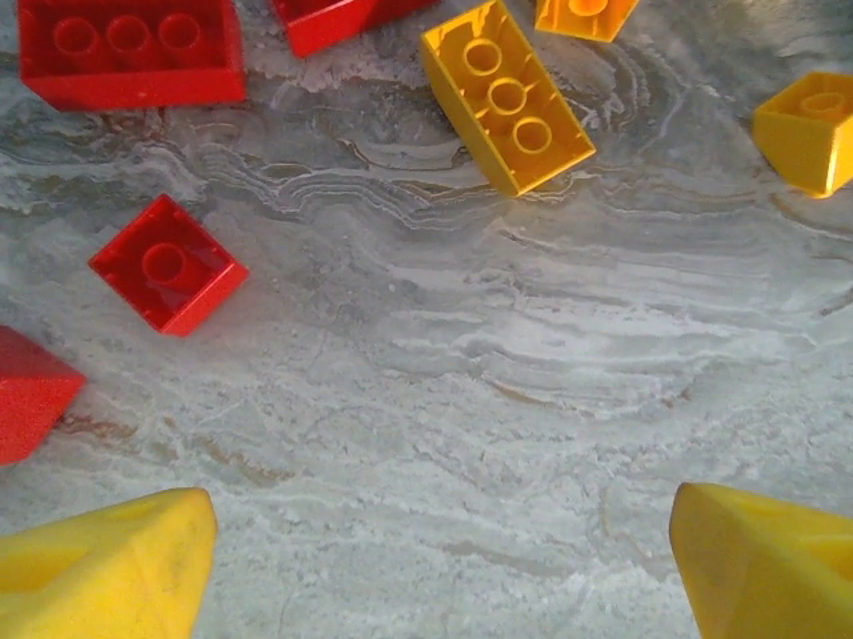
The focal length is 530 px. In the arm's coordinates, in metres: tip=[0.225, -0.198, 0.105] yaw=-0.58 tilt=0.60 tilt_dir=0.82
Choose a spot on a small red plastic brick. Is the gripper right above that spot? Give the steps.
Small red plastic brick: pixel (164, 262)
Going straight down, the gripper lands at: (409, 458)
Error right in the image ≈ -0.078 m
Error up in the image ≈ 0.062 m
Image right, in the arm's axes = (cos(yaw), sin(yaw)) = (cos(-0.58), sin(-0.58)) = (0.836, -0.548)
Image up, in the arm's axes = (-sin(yaw), cos(yaw)) = (0.548, 0.836)
Move = error right · image right + error up · image up = -0.078 · (0.836, -0.548) + 0.062 · (0.548, 0.836) = (-0.031, 0.095) m
Target = tip + move = (0.225, -0.198) + (-0.031, 0.095) = (0.194, -0.103) m
Distance to move = √((-0.031)² + 0.095²) = 0.100 m
Lined up (within 0.02 m)? 0.100 ≥ 0.02, so no
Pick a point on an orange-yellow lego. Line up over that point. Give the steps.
Orange-yellow lego: pixel (496, 92)
Going straight down, the gripper lands at: (409, 458)
Error right in the image ≈ 0.028 m
Error up in the image ≈ 0.125 m
Image right, in the arm's axes = (cos(yaw), sin(yaw)) = (cos(-0.58), sin(-0.58)) = (0.836, -0.548)
Image up, in the arm's axes = (-sin(yaw), cos(yaw)) = (0.548, 0.836)
Move = error right · image right + error up · image up = 0.028 · (0.836, -0.548) + 0.125 · (0.548, 0.836) = (0.092, 0.089) m
Target = tip + move = (0.225, -0.198) + (0.092, 0.089) = (0.317, -0.109) m
Distance to move = √(0.092² + 0.089²) = 0.128 m
Already lined up (within 0.02 m)? 0.128 ≥ 0.02, so no
